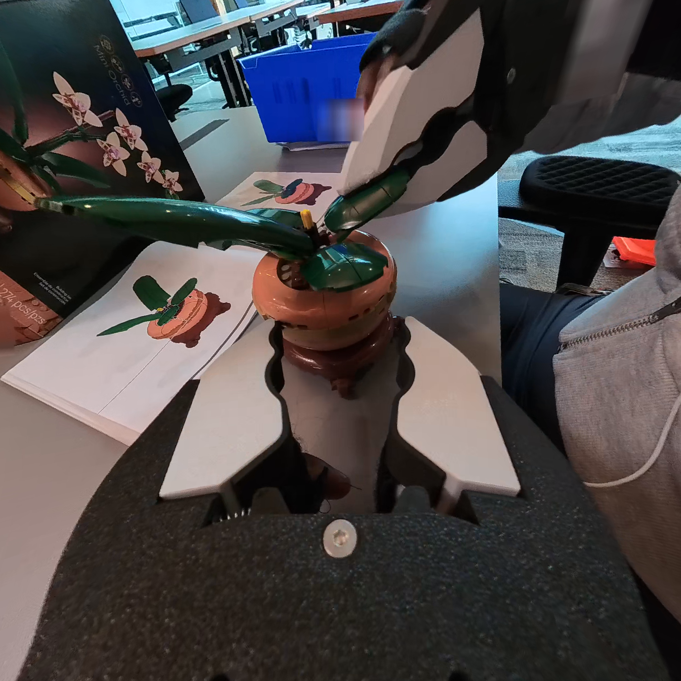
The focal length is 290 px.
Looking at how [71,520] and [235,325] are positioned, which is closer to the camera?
[71,520]

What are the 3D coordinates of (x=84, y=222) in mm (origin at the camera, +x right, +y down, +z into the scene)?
(-248, -114, 277)

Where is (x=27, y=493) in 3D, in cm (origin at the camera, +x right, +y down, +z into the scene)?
(-18.9, 9.3, 17.2)

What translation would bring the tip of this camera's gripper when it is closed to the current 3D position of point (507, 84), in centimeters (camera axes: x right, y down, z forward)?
(8.5, -12.3, 0.3)

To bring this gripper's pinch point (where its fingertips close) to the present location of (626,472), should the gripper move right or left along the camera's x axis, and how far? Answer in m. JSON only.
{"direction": "right", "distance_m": 0.168}

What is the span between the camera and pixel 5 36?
0.210 m

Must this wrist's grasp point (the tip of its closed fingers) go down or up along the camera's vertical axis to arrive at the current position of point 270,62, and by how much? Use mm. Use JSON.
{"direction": "up", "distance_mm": 368}

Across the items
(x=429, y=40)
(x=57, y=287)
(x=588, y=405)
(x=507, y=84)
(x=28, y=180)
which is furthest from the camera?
(x=57, y=287)

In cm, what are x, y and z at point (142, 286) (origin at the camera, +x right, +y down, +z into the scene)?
(-20.0, -5.4, 28.9)

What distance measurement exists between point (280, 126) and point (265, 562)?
1.824 ft

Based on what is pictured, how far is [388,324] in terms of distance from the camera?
180mm

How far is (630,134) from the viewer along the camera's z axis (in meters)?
1.812

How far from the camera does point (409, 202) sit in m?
0.157

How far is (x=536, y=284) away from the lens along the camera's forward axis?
1.157m

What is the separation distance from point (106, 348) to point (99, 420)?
0.238 feet

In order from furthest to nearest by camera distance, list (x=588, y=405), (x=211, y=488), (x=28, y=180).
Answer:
(x=28, y=180) → (x=588, y=405) → (x=211, y=488)

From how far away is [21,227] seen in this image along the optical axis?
23.7 cm

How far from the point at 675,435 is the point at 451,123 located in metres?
0.201

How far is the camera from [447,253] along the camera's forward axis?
0.260 metres

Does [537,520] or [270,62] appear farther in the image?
[270,62]

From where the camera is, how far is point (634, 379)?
0.174 m

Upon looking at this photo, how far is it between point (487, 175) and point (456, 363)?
14.6 cm

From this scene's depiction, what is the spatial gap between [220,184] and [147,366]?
1.102 feet

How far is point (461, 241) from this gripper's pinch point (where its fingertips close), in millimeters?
188

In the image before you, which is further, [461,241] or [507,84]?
[461,241]

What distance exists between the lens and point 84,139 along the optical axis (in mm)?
264

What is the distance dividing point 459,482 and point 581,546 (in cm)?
2.1
